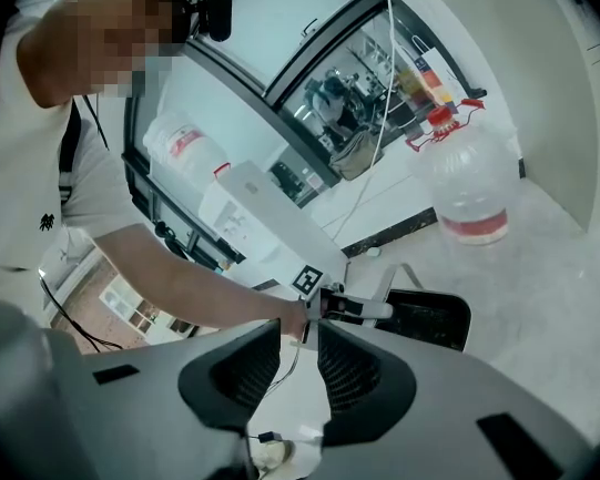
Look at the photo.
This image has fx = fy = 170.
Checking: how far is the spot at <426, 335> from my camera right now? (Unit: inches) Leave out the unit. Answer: 13.0
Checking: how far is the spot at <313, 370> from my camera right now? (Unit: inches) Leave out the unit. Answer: 24.1
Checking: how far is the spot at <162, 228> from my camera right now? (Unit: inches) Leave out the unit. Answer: 53.2
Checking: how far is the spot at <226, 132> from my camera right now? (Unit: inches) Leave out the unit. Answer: 43.0
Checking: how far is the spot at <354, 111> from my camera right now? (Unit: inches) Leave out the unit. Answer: 36.2
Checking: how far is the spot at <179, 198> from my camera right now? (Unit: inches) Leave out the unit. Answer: 72.5
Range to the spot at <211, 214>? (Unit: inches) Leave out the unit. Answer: 30.2
